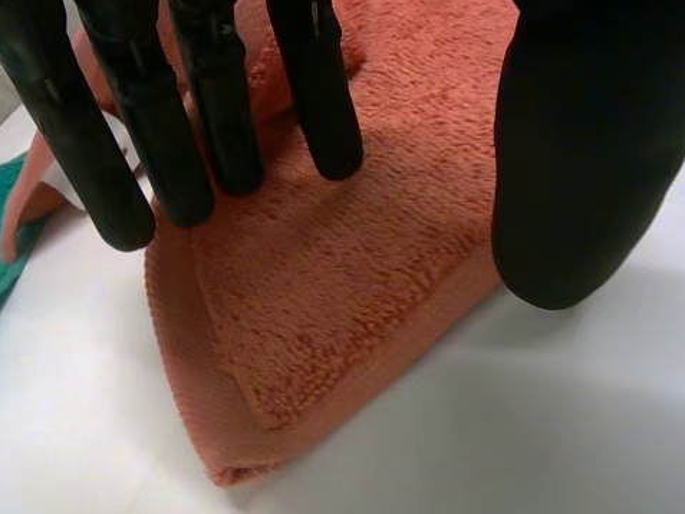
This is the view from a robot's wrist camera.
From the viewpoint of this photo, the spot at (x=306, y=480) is 12 cm away.
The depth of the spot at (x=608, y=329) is 12 cm.
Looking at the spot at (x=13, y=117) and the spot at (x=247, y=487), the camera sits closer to the spot at (x=247, y=487).
